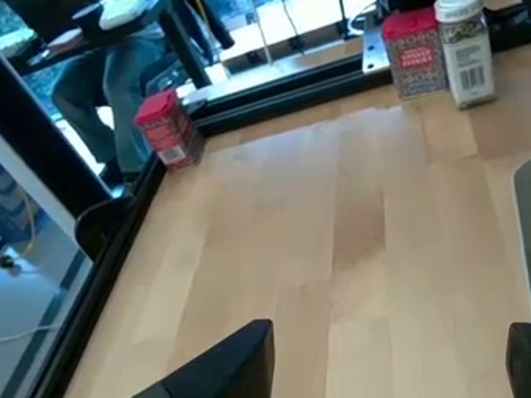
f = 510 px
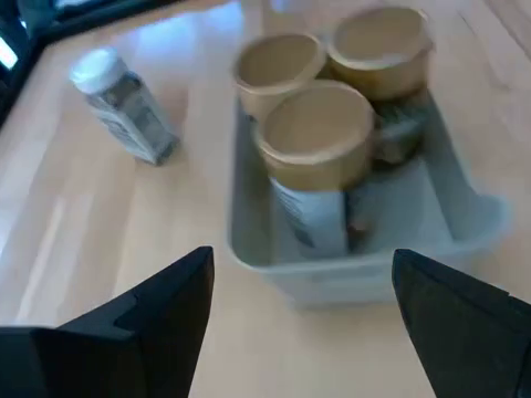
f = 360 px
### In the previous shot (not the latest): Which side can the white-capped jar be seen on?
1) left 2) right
2

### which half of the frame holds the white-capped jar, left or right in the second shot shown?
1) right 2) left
2

